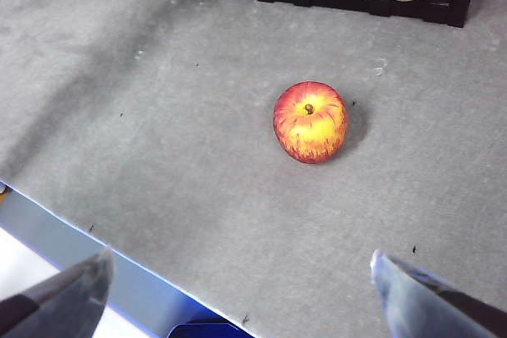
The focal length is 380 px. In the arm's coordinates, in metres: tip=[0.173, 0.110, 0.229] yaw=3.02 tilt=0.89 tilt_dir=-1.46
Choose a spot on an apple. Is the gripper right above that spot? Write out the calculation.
Apple: pixel (309, 114)
Spot straight below the gripper: (314, 335)
Gap right in the picture: about 0.016 m
Gap up in the picture: about 0.185 m
Picture right, in the arm's axes = (cos(yaw), sin(yaw)) = (cos(3.02), sin(3.02)) = (-0.993, 0.121)
Picture up, in the arm's axes = (-sin(yaw), cos(yaw)) = (-0.121, -0.993)
Move = gap right * picture right + gap up * picture up = 0.016 * (-0.993, 0.121) + 0.185 * (-0.121, -0.993) = (-0.038, -0.182) m
Target = tip + move = (0.173, 0.110) + (-0.038, -0.182) = (0.135, -0.072) m
Length of the move = sqrt((-0.038)^2 + (-0.182)^2) = 0.186 m
Lined up (within 0.02 m)? 0.186 >= 0.02, so no
